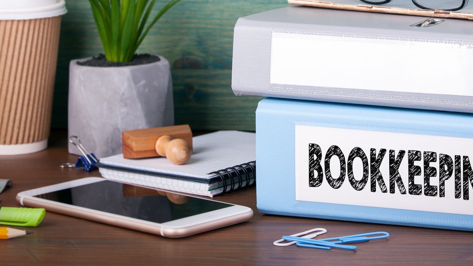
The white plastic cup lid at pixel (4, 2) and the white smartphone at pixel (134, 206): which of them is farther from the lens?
the white plastic cup lid
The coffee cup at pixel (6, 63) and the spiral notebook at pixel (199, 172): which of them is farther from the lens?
the coffee cup
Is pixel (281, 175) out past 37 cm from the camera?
yes
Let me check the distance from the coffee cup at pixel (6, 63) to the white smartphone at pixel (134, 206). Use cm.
21.0 cm
